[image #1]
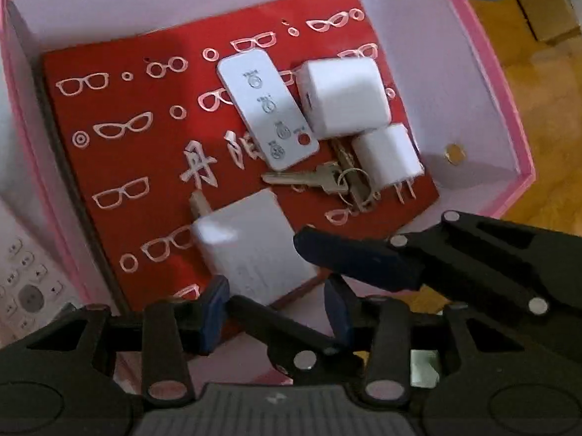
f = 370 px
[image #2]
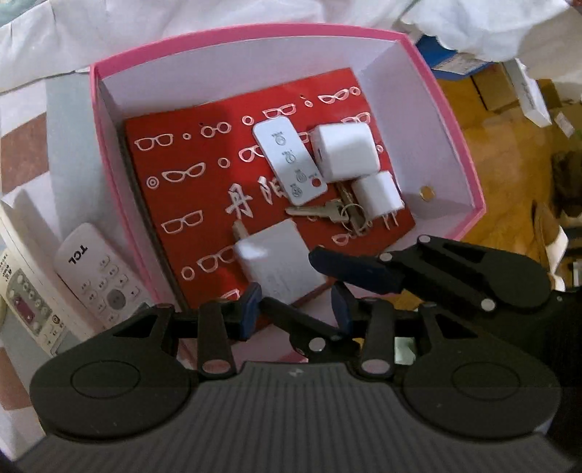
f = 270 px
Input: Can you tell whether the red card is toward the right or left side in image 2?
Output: left
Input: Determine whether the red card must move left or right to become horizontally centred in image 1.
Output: right
